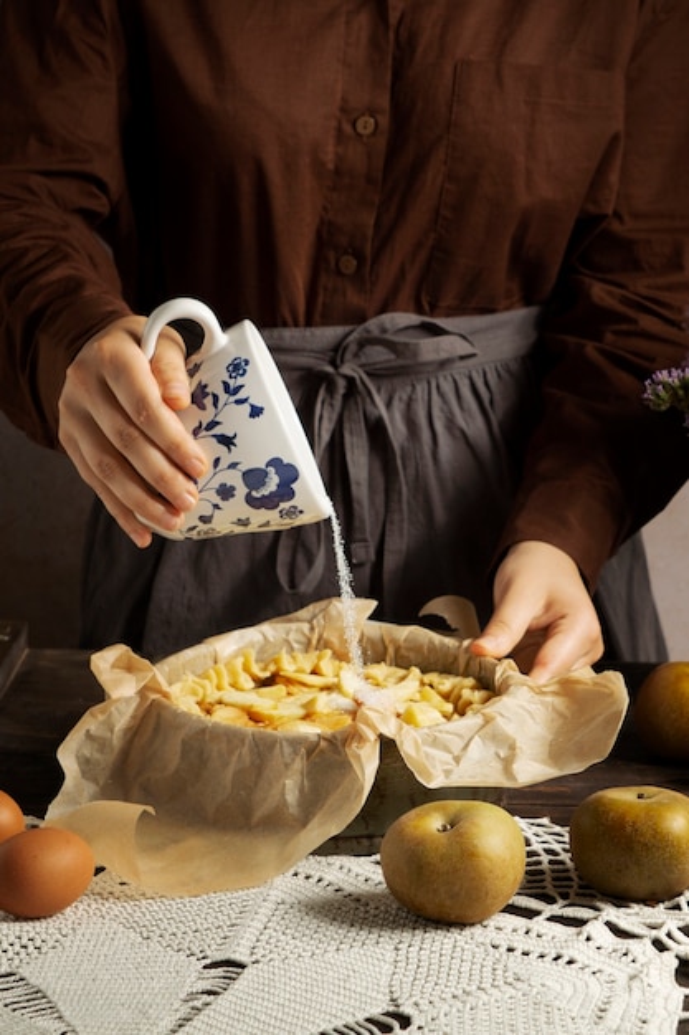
How far from the shirt pocket seen at 521,177 is the apron tie seen at 356,425 in metres? 0.22m
What's the spatial distance between the white ceramic pitcher seen at 242,432 and the apple filling seen at 323,693 in metres? 0.19m
What's the range from the camera to the shirt pocket seen at 521,177 in metres? 1.64m
Please tell me the depth of the parchment paper seen at 299,782 as seen from the camera. I need it in metres. 1.28m
The apron tie seen at 356,425 farther than the white ceramic pitcher seen at 242,432 by in metres? 0.35m
Say the depth of the gray apron seen at 385,491. I need it in metres. 1.67m
The gray apron seen at 385,491 from the parchment paper seen at 299,782, distance in metres? 0.42m
